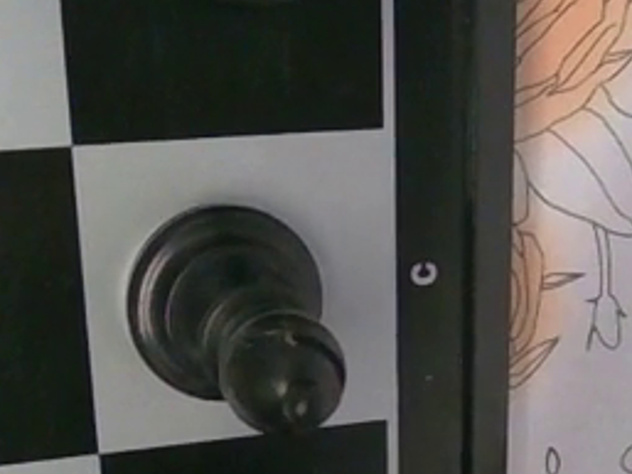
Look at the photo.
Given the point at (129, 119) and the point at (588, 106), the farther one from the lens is the point at (588, 106).
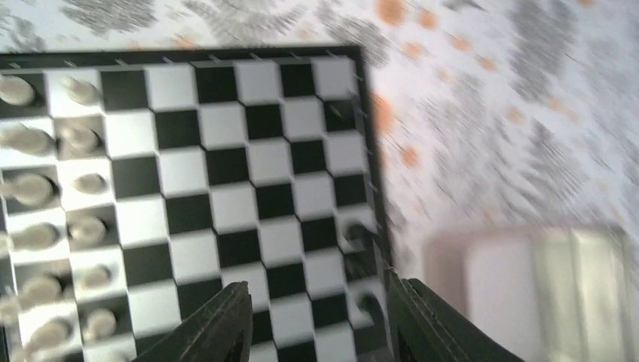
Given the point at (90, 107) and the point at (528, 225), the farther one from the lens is the point at (528, 225).
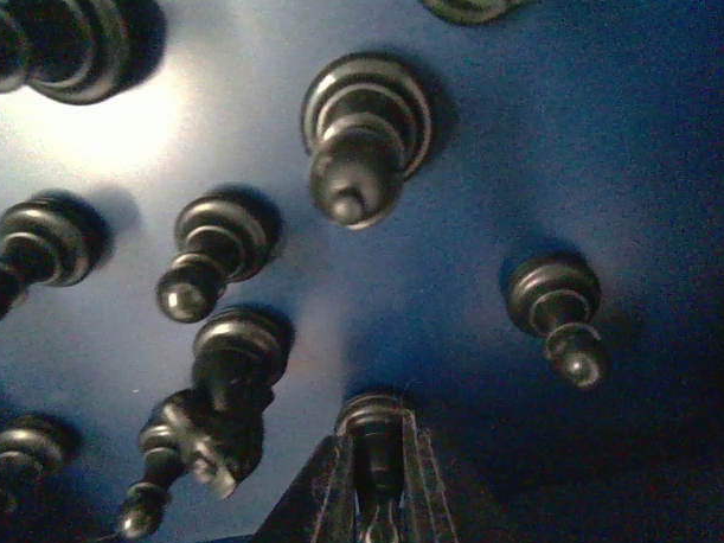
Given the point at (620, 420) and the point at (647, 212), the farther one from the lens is the point at (620, 420).
